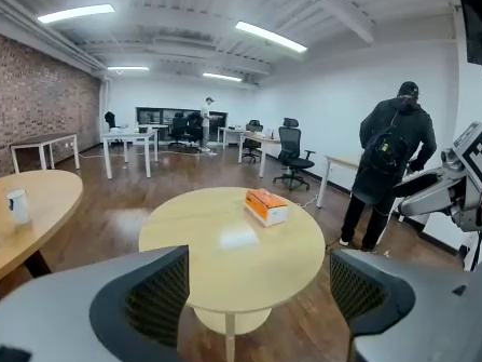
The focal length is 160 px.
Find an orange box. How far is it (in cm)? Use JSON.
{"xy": [267, 205], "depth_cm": 51.8}
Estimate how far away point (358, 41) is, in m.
2.242
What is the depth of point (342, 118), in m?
2.871
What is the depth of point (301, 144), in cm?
396.3
